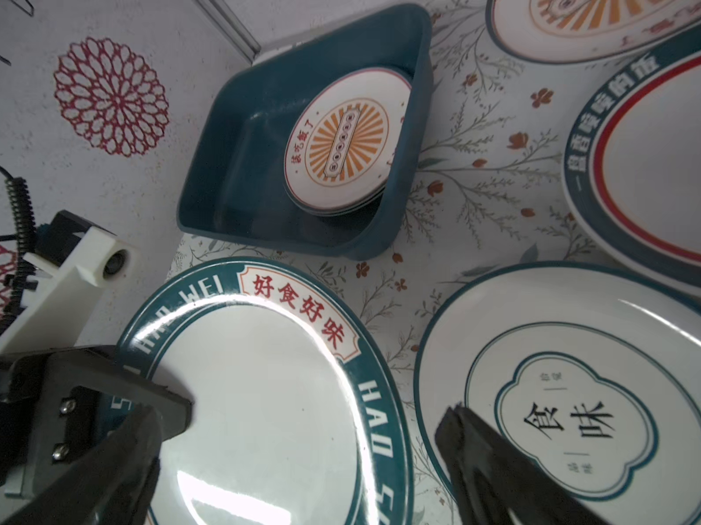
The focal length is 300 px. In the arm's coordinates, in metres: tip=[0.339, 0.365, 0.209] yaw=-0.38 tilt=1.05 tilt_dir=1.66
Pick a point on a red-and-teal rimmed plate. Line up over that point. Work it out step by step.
Red-and-teal rimmed plate: at (290, 451)
Going straight down, the gripper lands at: (376, 415)
Error right in the picture ≈ -0.048 m
Error up in the picture ≈ -0.016 m
Picture right, in the arm's axes = (cos(yaw), sin(yaw)) = (cos(-0.38), sin(-0.38)) = (0.929, -0.371)
Picture up, in the arm's axes = (-sin(yaw), cos(yaw)) = (0.371, 0.929)
Move = error right · picture right + error up · picture up = -0.048 · (0.929, -0.371) + (-0.016) · (0.371, 0.929) = (-0.051, 0.003) m
Target = tip + move = (0.339, 0.365) + (-0.051, 0.003) = (0.288, 0.368) m
Length of the move = √((-0.051)² + 0.003²) = 0.051 m
Lined up before moving (within 0.02 m)? 0.051 ≥ 0.02, so no
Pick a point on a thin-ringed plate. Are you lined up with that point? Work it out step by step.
Thin-ringed plate: at (587, 361)
Going straight down, the gripper lands at: (376, 415)
Error right in the picture ≈ 0.089 m
Error up in the picture ≈ 0.026 m
Picture right, in the arm's axes = (cos(yaw), sin(yaw)) = (cos(-0.38), sin(-0.38)) = (0.929, -0.371)
Picture up, in the arm's axes = (-sin(yaw), cos(yaw)) = (0.371, 0.929)
Move = error right · picture right + error up · picture up = 0.089 · (0.929, -0.371) + 0.026 · (0.371, 0.929) = (0.092, -0.009) m
Target = tip + move = (0.339, 0.365) + (0.092, -0.009) = (0.431, 0.356) m
Length of the move = √(0.092² + (-0.009)²) = 0.092 m
Lined up (within 0.02 m)? 0.092 ≥ 0.02, so no
